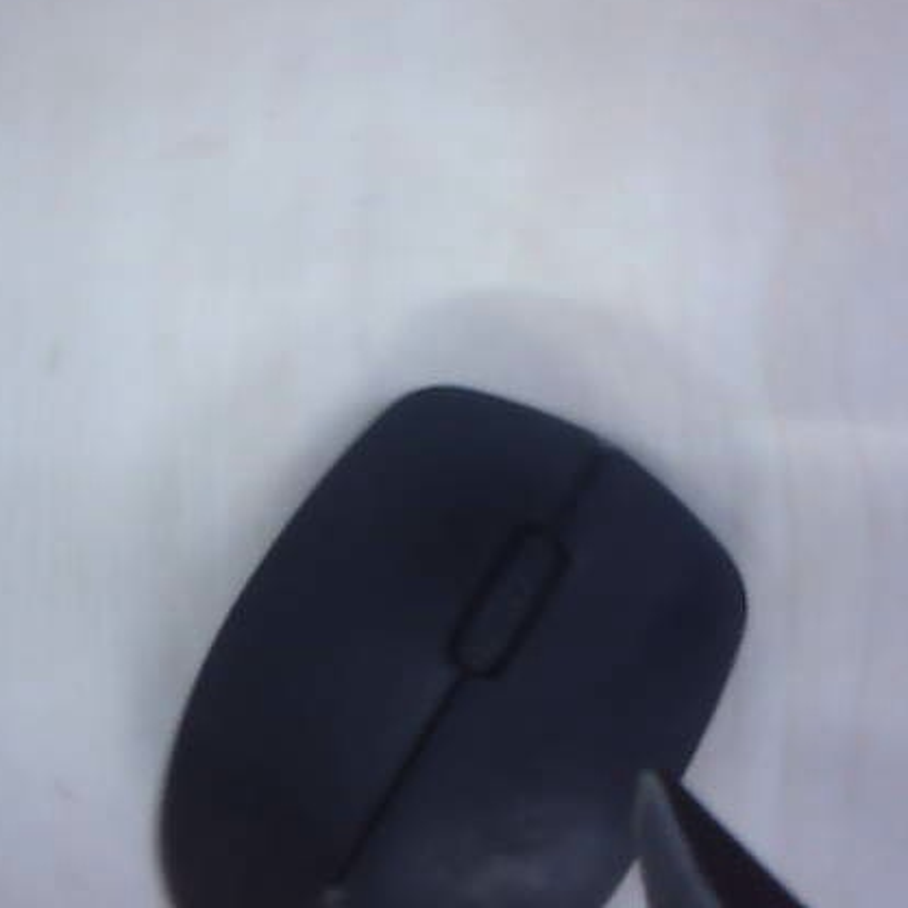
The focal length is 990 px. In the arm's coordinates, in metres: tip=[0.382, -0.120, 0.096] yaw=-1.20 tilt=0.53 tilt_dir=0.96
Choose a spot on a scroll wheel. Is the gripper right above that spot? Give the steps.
Scroll wheel: at (499, 604)
Spot straight below the gripper: (355, 675)
Offset right in the picture ≈ 0.017 m
Offset up in the picture ≈ 0.011 m
Picture right, in the arm's axes = (cos(yaw), sin(yaw)) = (cos(-1.20), sin(-1.20)) = (0.362, -0.932)
Picture up, in the arm's axes = (-sin(yaw), cos(yaw)) = (0.932, 0.362)
Move = offset right · picture right + offset up · picture up = 0.017 · (0.362, -0.932) + 0.011 · (0.932, 0.362) = (0.016, -0.012) m
Target = tip + move = (0.382, -0.120) + (0.016, -0.012) = (0.398, -0.132) m
Length of the move = √(0.016² + (-0.012)²) = 0.02000 m
Lined up (within 0.02 m)? 0.02000 ≥ 0.02, so no
